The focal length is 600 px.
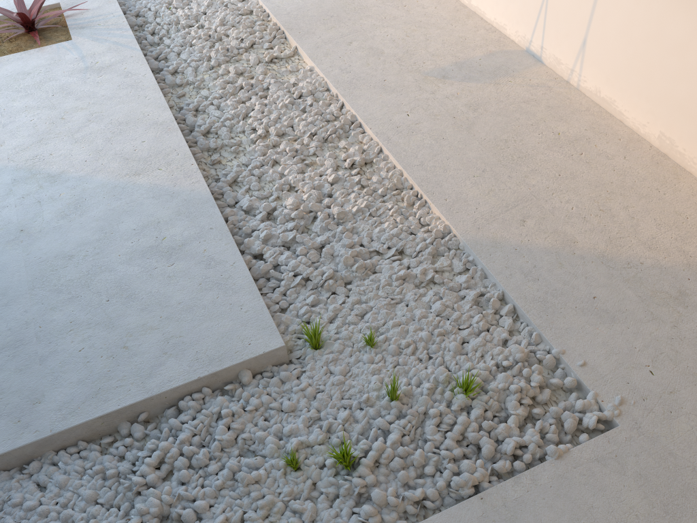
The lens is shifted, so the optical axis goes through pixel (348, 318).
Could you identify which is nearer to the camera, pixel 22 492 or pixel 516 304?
pixel 22 492

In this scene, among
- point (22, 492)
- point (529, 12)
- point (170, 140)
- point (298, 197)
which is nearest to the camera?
point (22, 492)

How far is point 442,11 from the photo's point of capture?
362 centimetres

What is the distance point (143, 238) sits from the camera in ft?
7.83

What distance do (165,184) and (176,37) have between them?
1536 millimetres

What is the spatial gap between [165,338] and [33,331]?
1.57 feet

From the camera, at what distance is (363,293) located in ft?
7.43

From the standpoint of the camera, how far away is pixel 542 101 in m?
2.97

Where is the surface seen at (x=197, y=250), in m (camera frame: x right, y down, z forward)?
(-0.58, -0.26, 2.33)

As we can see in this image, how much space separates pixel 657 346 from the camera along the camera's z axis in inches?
79.9

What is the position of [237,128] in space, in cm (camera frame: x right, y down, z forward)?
(-55, -95, 300)

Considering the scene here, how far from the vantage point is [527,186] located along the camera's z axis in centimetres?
258

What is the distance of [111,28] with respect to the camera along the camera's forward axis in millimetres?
3525

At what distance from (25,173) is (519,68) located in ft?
8.18

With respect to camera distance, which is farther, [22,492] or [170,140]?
[170,140]

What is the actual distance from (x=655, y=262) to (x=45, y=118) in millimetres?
2839

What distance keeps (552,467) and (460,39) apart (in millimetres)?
2582

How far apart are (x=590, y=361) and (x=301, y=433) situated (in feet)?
3.23

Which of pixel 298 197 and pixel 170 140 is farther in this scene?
pixel 170 140

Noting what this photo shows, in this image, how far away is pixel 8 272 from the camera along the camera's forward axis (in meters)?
2.30

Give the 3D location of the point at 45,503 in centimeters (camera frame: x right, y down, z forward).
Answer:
(-90, 55, 179)

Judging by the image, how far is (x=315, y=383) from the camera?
201cm

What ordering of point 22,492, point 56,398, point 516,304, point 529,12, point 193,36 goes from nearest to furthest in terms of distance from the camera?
1. point 22,492
2. point 56,398
3. point 516,304
4. point 529,12
5. point 193,36
